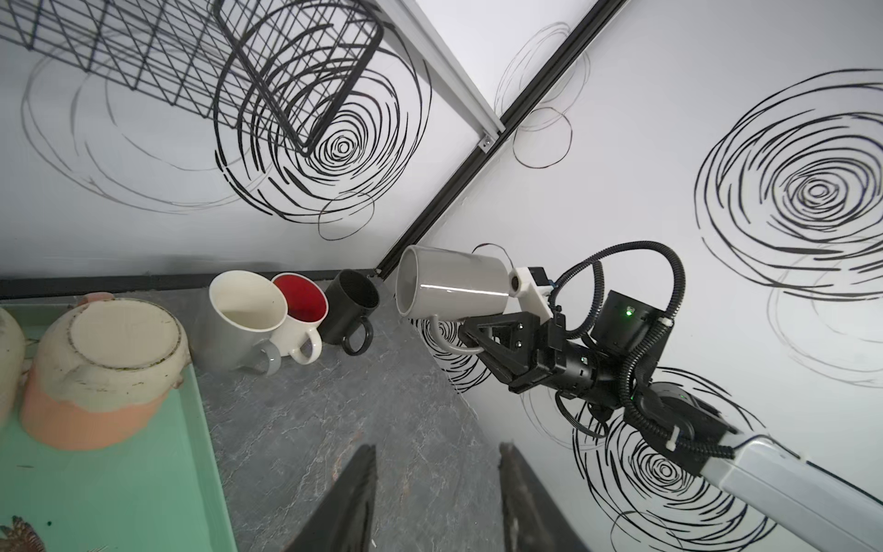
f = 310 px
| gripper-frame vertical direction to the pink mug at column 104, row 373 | down |
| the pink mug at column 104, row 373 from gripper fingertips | 27.7 cm |
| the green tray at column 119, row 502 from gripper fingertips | 33.0 cm |
